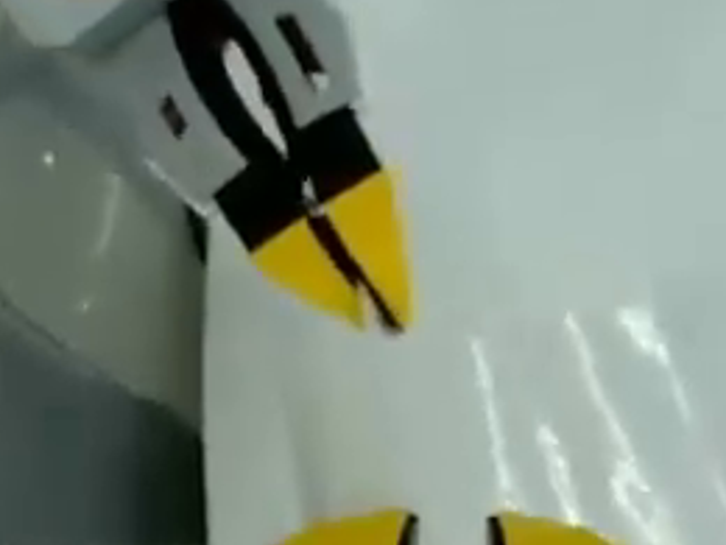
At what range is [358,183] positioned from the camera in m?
0.179

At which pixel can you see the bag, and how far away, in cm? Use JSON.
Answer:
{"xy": [624, 423], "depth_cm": 21.5}

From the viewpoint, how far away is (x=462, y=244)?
0.922 ft

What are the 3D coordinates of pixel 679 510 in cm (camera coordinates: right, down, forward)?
(11.6, 9.5, 18.9)

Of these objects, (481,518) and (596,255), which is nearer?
(481,518)

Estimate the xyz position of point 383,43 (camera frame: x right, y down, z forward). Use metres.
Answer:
(0.012, -0.163, 0.399)

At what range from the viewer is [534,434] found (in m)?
0.219

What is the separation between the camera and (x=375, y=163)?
0.177 metres

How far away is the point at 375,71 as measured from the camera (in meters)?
0.378

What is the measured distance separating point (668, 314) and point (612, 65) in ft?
0.655

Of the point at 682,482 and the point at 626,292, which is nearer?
the point at 682,482

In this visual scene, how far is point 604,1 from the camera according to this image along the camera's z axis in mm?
411

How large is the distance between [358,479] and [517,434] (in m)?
0.064

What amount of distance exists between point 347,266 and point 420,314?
0.075 m

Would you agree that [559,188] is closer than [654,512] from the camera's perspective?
No

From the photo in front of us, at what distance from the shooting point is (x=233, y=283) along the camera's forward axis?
0.934ft

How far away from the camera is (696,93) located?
0.329 m

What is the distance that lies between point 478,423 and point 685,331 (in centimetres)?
10.2
